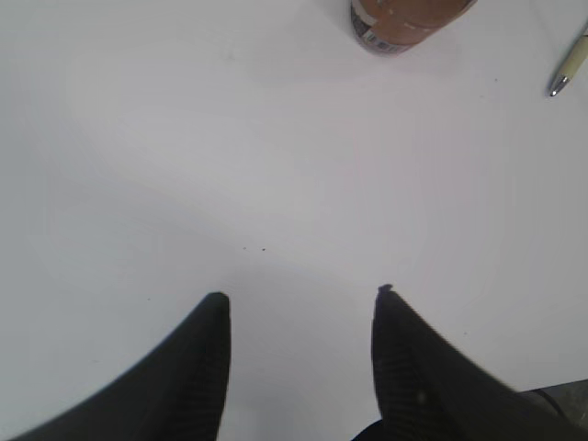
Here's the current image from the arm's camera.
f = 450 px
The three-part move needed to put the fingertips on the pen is 21.1 cm to the right, 5.7 cm up and 26.3 cm forward.
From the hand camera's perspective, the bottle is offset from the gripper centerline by 7.5 cm up.
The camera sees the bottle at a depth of 27.1 cm.
